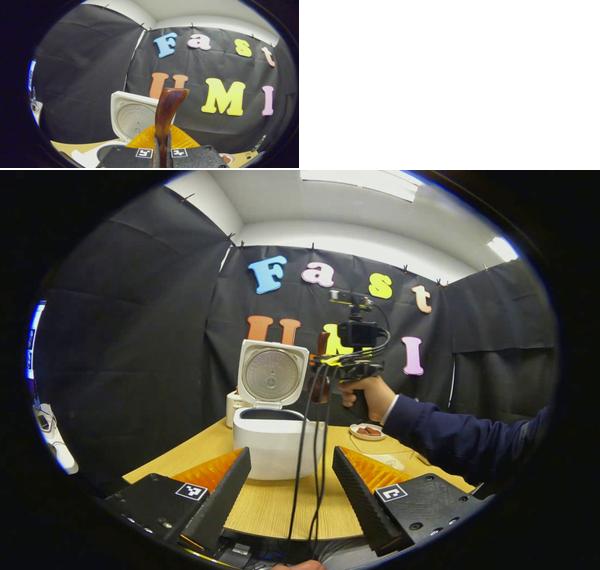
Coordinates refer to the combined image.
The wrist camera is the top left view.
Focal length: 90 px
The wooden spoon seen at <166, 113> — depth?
0.096 meters
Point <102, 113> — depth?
0.779 meters
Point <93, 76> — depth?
0.879 meters
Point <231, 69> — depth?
0.499 meters
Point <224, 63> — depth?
0.544 meters
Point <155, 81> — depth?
0.742 meters
